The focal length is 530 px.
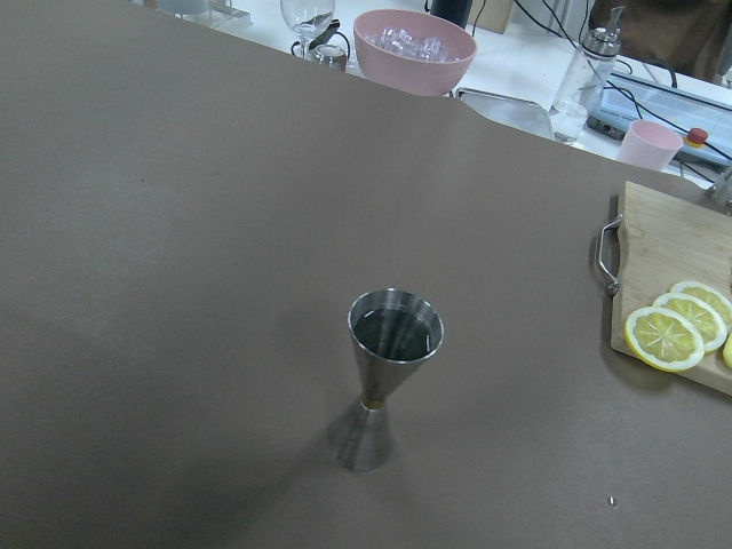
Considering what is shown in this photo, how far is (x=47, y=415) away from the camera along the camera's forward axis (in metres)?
0.318

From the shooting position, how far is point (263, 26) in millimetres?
976

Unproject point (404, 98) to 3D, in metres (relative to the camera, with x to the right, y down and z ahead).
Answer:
(0.046, -0.221, 0.658)

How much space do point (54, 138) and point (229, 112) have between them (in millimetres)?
172

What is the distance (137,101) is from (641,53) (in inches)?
52.94

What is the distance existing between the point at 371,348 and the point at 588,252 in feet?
1.009

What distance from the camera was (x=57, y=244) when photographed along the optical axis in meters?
0.413

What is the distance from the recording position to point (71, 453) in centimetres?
30.5

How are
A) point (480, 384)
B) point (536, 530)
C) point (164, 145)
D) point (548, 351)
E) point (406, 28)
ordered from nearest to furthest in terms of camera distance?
1. point (536, 530)
2. point (480, 384)
3. point (548, 351)
4. point (164, 145)
5. point (406, 28)

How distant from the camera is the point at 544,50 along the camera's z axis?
1.127m

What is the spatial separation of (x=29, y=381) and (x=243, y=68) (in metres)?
0.456

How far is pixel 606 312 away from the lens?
45.2cm

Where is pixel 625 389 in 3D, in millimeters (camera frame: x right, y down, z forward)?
(194, 84, 399)

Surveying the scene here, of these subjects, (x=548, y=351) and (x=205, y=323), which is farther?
(x=548, y=351)

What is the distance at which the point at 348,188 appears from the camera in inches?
20.38

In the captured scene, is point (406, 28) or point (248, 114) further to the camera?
point (406, 28)

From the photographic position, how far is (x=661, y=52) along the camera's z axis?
54.48 inches

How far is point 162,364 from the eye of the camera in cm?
35.4

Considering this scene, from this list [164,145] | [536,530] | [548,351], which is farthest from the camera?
[164,145]

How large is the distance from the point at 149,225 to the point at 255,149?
147 millimetres

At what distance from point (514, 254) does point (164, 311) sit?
302 mm

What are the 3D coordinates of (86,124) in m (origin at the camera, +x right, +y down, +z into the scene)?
(-0.277, -0.152, 0.525)

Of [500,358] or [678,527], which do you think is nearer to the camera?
[678,527]
